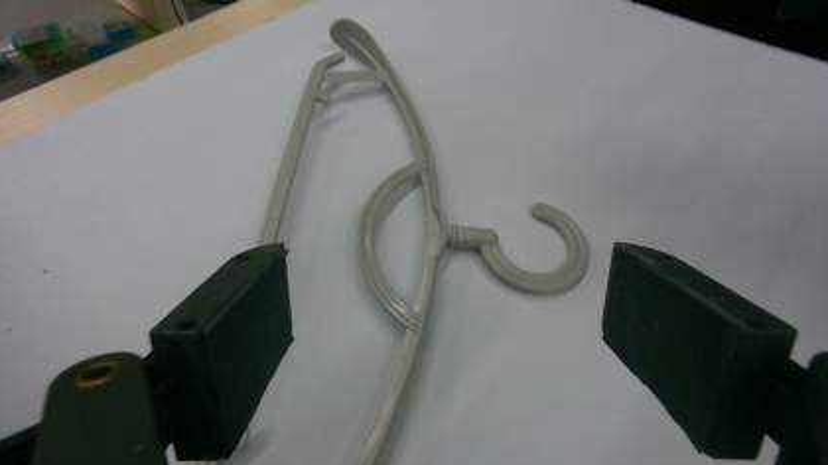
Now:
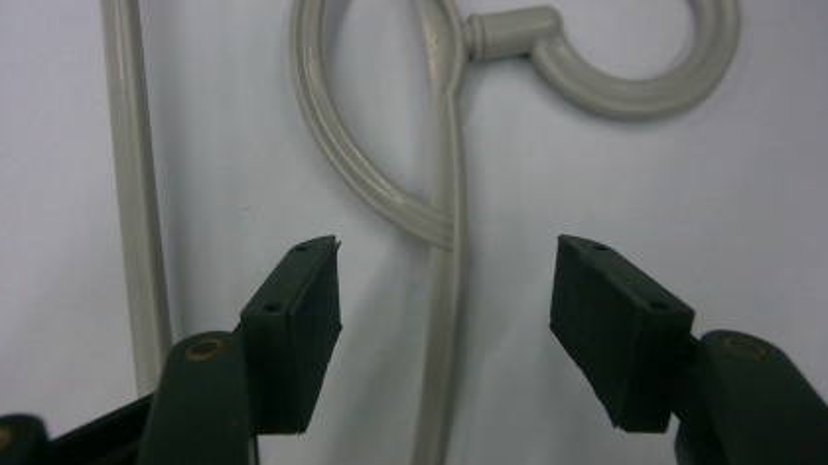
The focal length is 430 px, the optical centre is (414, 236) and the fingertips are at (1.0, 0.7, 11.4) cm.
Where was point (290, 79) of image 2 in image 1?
[355, 243]
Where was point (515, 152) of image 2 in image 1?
[464, 297]
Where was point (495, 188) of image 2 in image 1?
[450, 311]
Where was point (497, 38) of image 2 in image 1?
[463, 238]
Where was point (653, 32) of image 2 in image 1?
[547, 252]
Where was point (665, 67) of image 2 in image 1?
[552, 269]
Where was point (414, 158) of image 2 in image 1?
[408, 286]
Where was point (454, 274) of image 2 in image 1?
[414, 345]
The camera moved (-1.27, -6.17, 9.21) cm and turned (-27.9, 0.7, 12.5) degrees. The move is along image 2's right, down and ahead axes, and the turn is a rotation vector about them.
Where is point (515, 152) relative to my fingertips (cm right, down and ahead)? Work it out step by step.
Same point in image 1: (464, 297)
Lens distortion: small
Corrected for the turn = (464, 297) rotated by (27.9, -0.7, -12.5) degrees = (450, 70)
Shift in y = 70 - 152 = -82 px
Pixels from centre = 70 - 236 = -166 px
Depth = (focal length * move down - pixels from centre * move ahead) / shift = (430 * (-6.17) - (-166) * 9.21) / (-82) = (-2653.1 - (-1528.86)) / (-82) = -1124.24 / (-82) = 13.7 cm
Right of the camera = (x - centre x) * depth / focal length = (515 - 414) * 13.7 / 430 = 3.2 cm
Down from the camera = (y - centre y) * depth / focal length = (152 - 236) * 13.7 / 430 = -2.7 cm
Offset = (right, down, depth) - fingertips = (3.2, -2.7, 13.7) - (1.0, 0.7, 11.4) = (2.2, -3.4, 2.3) cm
Between the fingers? no
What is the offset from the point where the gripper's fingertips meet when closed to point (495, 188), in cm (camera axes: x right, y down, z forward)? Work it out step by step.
Same point in image 1: (450, 311)
Lens distortion: small
Corrected for the turn = (450, 311) rotated by (27.9, -0.7, -12.5) degrees = (438, 88)
Shift in y = 88 - 188 = -100 px
Pixels from centre = 88 - 236 = -148 px
Depth = (focal length * move down - pixels from centre * move ahead) / shift = (430 * (-6.17) - (-148) * 9.21) / (-100) = (-2653.1 - (-1363.08)) / (-100) = -1290.02 / (-100) = 12.9 cm
Right of the camera = (x - centre x) * depth / focal length = (495 - 414) * 12.9 / 430 = 2.4 cm
Down from the camera = (y - centre y) * depth / focal length = (188 - 236) * 12.9 / 430 = -1.4 cm
Offset = (right, down, depth) - fingertips = (2.4, -1.4, 12.9) - (1.0, 0.7, 11.4) = (1.4, -2.1, 1.5) cm
Between the fingers? no
